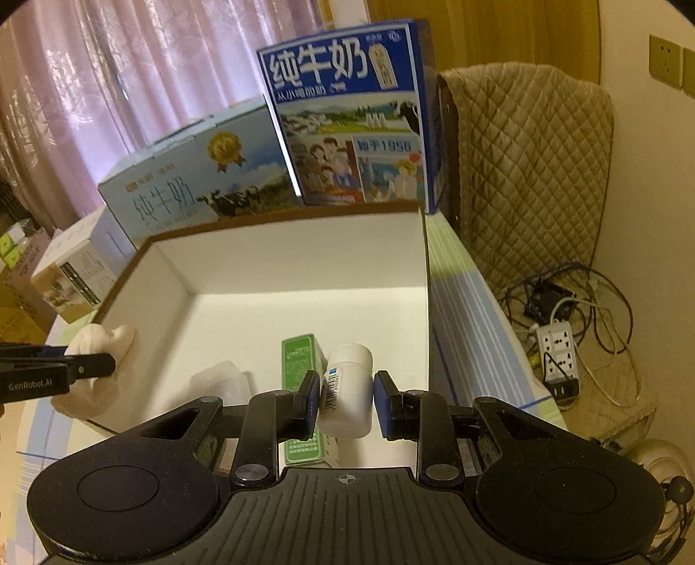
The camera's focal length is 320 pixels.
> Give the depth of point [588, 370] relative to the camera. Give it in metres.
Its depth is about 0.550 metres.
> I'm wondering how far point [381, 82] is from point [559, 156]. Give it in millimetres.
Close to 413 millimetres.
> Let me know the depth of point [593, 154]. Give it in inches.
Somewhere near 19.1 inches.
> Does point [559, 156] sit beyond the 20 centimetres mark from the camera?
Yes.
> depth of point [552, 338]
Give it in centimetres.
Its depth is about 53.3 centimetres.
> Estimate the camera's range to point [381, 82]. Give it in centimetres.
I'd estimate 33.1 centimetres.
